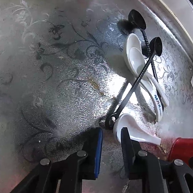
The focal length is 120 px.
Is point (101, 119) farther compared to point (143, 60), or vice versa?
point (143, 60)

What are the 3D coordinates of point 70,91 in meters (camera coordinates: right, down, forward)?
(-0.028, -0.005, 0.124)

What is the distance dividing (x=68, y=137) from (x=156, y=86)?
0.148 m

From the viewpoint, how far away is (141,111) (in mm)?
167

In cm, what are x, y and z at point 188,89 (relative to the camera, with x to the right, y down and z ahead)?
(27.5, -2.5, 28.1)

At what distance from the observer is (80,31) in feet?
0.467

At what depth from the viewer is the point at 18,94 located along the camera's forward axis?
0.099 m

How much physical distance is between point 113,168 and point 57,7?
0.234 metres

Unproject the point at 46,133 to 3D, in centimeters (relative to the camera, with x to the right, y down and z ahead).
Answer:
(-5.0, 3.5, 10.6)

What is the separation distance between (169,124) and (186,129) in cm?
10.2

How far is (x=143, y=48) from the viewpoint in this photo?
198mm

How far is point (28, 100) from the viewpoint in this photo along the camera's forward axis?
0.337ft

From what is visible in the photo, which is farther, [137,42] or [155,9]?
[155,9]

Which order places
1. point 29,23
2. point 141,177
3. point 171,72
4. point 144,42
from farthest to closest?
point 171,72 → point 144,42 → point 29,23 → point 141,177

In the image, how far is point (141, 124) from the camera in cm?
16.3

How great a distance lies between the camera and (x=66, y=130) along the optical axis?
0.115 m

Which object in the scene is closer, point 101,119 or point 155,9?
point 101,119

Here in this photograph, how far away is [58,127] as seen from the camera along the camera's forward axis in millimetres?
112

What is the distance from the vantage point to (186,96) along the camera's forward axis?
10.40 inches

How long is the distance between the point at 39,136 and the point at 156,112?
0.161 m

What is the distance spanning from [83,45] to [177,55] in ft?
0.993

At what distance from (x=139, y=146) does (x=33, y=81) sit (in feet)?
0.375

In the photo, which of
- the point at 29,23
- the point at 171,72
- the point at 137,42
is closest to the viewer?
the point at 29,23
